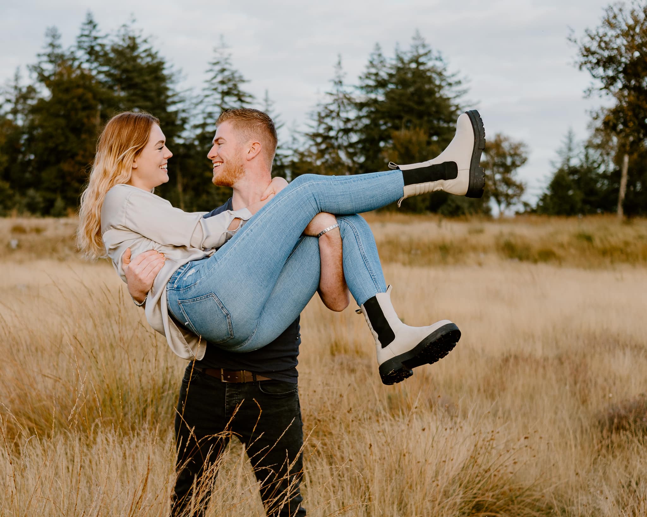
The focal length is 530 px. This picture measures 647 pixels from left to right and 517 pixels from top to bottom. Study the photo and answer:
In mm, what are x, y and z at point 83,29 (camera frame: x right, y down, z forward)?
(-16268, -15561, 36188)

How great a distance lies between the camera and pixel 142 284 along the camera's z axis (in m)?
2.14

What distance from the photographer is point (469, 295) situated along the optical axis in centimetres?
912

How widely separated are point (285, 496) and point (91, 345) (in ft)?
7.14

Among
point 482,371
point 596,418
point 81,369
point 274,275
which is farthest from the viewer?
point 482,371

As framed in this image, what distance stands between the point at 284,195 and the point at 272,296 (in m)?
0.42

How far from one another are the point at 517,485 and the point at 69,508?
240 cm

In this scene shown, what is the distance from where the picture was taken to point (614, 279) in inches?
411

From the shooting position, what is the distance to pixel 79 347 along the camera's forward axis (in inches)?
153

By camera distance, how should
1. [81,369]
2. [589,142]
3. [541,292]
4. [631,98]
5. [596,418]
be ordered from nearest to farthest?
[81,369]
[596,418]
[541,292]
[631,98]
[589,142]

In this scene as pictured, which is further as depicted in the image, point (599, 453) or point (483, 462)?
point (599, 453)

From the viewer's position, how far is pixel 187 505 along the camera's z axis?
7.18ft

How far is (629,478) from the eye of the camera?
3.17 m

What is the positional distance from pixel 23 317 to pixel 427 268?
29.8ft

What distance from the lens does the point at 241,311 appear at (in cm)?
203

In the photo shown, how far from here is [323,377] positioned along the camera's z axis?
14.6 ft

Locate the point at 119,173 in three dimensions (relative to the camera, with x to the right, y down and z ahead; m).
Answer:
(-0.92, -0.38, 2.42)

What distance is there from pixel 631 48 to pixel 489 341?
36.3ft

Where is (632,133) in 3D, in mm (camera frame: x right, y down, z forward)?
(8243, -3345, 14219)

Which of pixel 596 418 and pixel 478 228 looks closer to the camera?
pixel 596 418

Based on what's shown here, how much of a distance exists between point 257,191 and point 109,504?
152 cm

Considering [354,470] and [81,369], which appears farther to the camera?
[81,369]

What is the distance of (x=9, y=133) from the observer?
120 feet
